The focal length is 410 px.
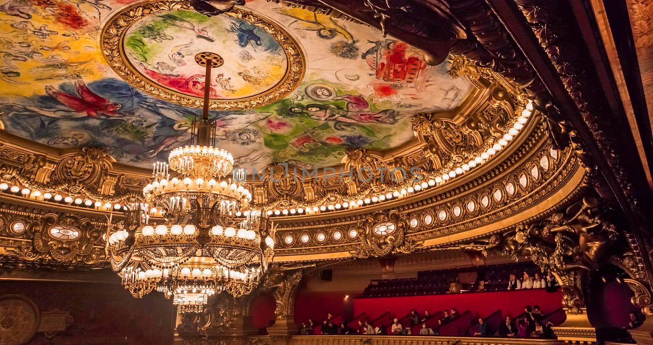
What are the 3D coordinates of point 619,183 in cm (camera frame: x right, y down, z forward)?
(318, 12, 443)

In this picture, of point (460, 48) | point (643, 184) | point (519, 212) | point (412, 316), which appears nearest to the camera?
point (460, 48)

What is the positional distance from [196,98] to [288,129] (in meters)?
2.88

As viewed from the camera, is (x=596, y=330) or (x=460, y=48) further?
(x=596, y=330)

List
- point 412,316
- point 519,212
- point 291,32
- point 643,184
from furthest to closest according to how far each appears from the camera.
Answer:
1. point 412,316
2. point 519,212
3. point 291,32
4. point 643,184

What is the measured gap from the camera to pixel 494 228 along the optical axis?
10430 millimetres

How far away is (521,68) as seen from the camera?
2.75 m

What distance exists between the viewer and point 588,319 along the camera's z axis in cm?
852

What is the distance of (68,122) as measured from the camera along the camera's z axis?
11.5 metres

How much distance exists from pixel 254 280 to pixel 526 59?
14.3 meters

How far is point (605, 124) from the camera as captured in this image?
10.8 ft

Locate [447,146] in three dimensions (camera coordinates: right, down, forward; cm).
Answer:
(330, -70, 1112)

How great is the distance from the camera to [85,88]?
980 centimetres

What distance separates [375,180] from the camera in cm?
1359

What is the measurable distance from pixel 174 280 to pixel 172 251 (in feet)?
2.44

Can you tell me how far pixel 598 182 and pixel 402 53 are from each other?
462 centimetres

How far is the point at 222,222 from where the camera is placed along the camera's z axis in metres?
8.41

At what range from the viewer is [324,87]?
992 centimetres

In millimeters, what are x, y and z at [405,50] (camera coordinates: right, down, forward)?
(1589, -2439, 8195)

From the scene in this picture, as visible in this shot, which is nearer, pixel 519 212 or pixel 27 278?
pixel 519 212

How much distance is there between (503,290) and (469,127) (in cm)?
527

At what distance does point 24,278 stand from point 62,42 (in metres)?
10.3

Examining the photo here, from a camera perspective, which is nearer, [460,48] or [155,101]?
[460,48]
